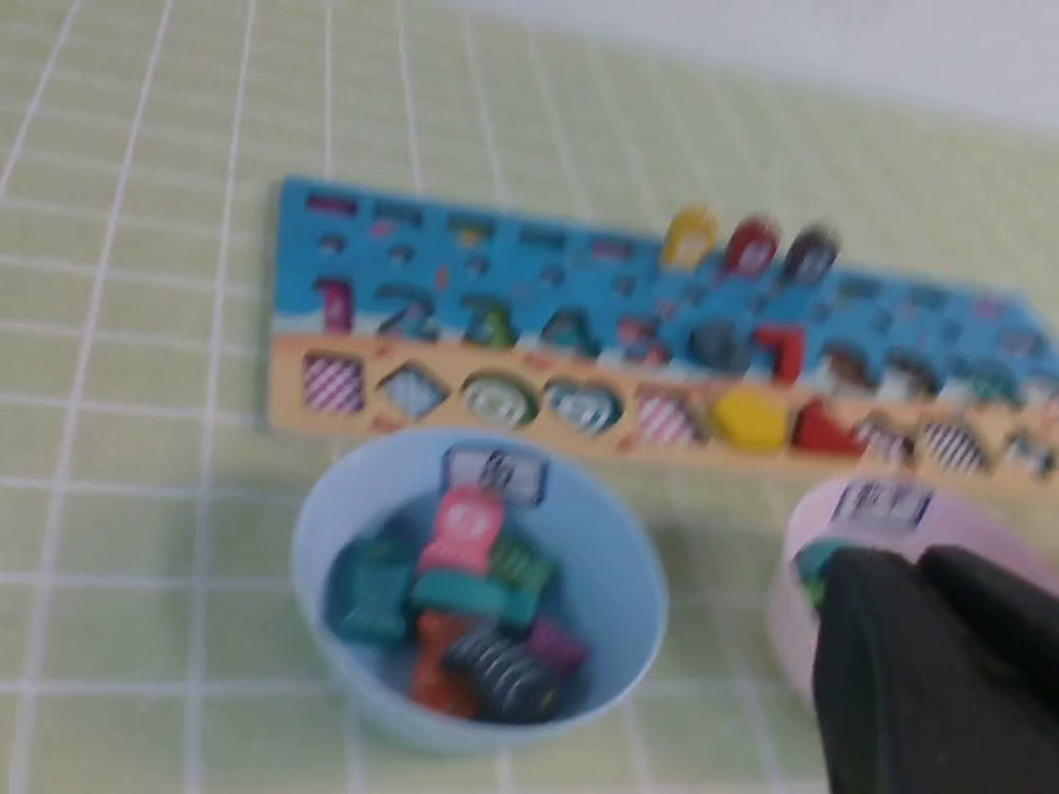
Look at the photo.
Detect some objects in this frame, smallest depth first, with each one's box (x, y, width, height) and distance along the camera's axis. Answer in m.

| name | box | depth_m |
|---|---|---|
| black toy piece | [442, 620, 119, 105] | 0.313 |
| orange toy piece | [410, 610, 70, 110] | 0.317 |
| teal toy piece | [410, 569, 98, 48] | 0.333 |
| teal toy piece | [324, 539, 91, 106] | 0.338 |
| pink toy piece | [526, 619, 63, 56] | 0.339 |
| light blue bowl | [291, 428, 377, 326] | 0.349 |
| pink toy piece | [419, 486, 86, 90] | 0.352 |
| colorful wooden puzzle board | [270, 177, 789, 314] | 0.454 |
| yellow toy piece | [710, 387, 79, 65] | 0.456 |
| red toy piece | [791, 397, 76, 60] | 0.468 |
| red toy piece | [753, 324, 51, 61] | 0.512 |
| yellow toy piece | [660, 205, 58, 65] | 0.531 |
| red toy piece | [721, 215, 58, 63] | 0.543 |
| black toy piece | [779, 225, 60, 60] | 0.553 |

